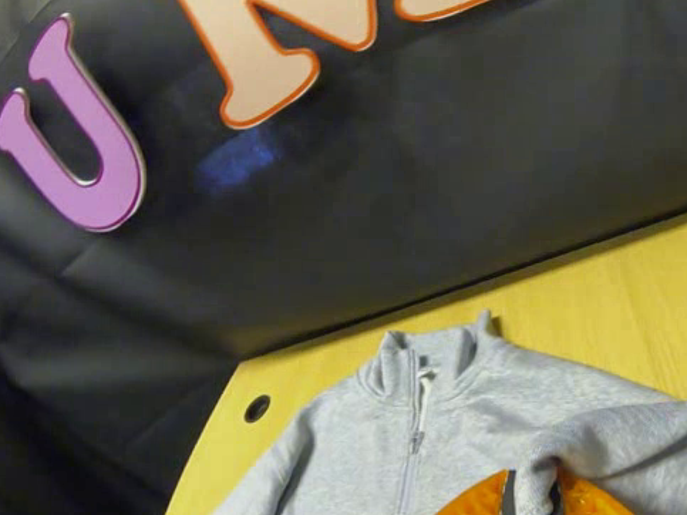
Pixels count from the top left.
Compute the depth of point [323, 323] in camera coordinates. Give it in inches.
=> 26.6 in
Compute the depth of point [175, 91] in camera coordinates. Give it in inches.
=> 19.9 in
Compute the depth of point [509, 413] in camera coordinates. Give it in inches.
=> 14.0 in
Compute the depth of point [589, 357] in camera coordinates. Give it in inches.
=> 14.3 in
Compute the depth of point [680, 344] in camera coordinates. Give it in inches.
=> 11.9 in
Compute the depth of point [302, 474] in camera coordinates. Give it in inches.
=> 18.5 in
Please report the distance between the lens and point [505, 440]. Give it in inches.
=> 13.0 in
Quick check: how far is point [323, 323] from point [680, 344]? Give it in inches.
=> 19.2 in
